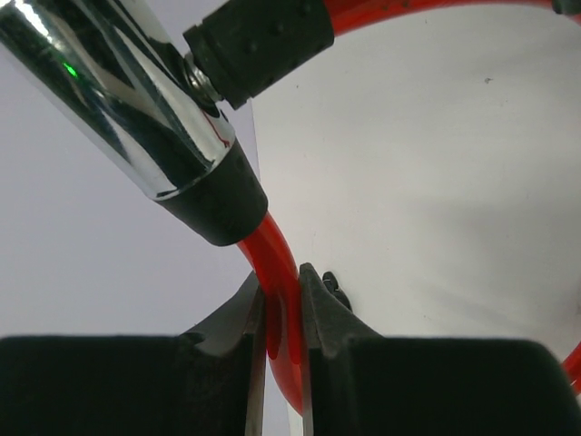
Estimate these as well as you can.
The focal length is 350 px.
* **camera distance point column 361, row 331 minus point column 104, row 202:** -40.4 cm.
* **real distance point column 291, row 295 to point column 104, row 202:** 45.5 cm.
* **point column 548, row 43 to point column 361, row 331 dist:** 17.2 cm.
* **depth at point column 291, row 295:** 11.2 cm.
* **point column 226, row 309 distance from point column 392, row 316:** 25.4 cm.
